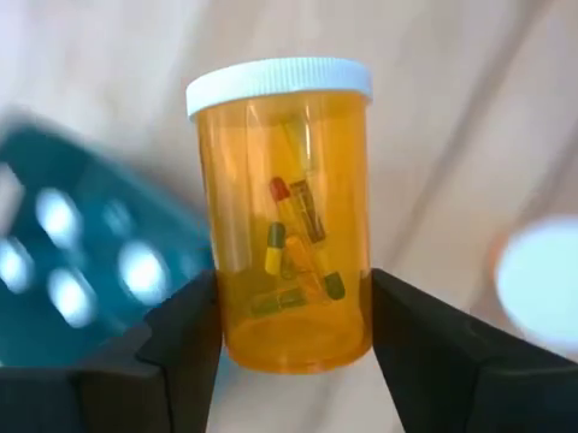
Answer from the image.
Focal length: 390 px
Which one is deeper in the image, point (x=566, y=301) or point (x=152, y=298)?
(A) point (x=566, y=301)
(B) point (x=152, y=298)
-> (B) point (x=152, y=298)
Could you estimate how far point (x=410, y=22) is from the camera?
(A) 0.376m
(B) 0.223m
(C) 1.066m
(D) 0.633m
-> (B) 0.223m
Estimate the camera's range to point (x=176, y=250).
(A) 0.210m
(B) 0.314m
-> (A) 0.210m
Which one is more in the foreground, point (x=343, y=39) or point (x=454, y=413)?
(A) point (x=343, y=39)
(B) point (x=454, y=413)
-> (B) point (x=454, y=413)
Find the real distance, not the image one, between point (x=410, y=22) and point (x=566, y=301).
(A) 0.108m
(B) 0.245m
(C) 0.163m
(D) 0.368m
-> (C) 0.163m
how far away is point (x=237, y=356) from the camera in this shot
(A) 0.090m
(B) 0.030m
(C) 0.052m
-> (A) 0.090m
